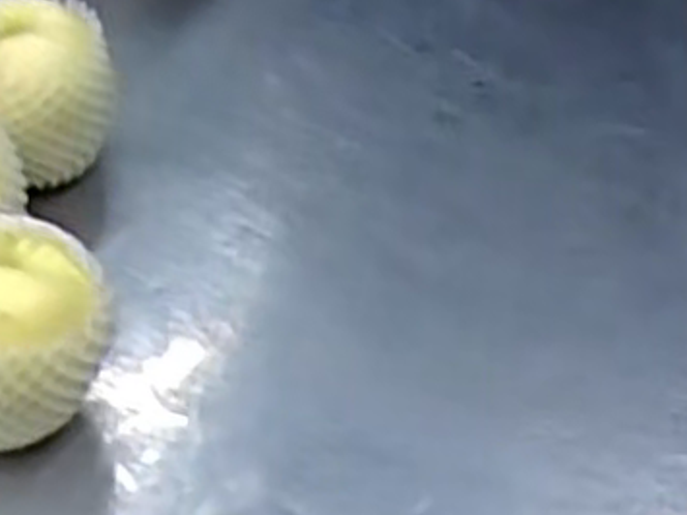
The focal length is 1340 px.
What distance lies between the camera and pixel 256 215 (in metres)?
0.74

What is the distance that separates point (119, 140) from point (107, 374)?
0.651 ft

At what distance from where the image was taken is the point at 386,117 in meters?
0.83

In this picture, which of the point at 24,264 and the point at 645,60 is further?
the point at 645,60

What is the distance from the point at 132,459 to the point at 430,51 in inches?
15.71

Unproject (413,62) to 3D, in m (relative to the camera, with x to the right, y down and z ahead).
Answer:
(0.046, -0.127, 0.878)

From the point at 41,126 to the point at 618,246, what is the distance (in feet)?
1.07

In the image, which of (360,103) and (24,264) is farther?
(360,103)

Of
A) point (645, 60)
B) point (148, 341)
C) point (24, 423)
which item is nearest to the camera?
point (24, 423)

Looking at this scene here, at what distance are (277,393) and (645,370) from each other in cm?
18.8

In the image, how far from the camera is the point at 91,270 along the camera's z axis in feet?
1.92

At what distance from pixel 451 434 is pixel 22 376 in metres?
0.20

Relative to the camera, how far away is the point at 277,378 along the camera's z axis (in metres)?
0.65

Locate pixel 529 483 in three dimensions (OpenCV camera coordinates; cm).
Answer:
(8.4, 10.2, 61.8)

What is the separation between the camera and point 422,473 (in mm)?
612

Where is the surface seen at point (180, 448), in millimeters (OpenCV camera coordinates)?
(-74, 87, 615)

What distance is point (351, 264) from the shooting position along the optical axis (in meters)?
0.72

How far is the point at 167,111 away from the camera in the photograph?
807mm

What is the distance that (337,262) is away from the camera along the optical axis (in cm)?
72.4

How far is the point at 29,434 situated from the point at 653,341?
322 mm

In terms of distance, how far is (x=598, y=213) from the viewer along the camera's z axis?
0.79m

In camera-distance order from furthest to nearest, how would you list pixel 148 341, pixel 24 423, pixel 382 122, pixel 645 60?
pixel 645 60
pixel 382 122
pixel 148 341
pixel 24 423
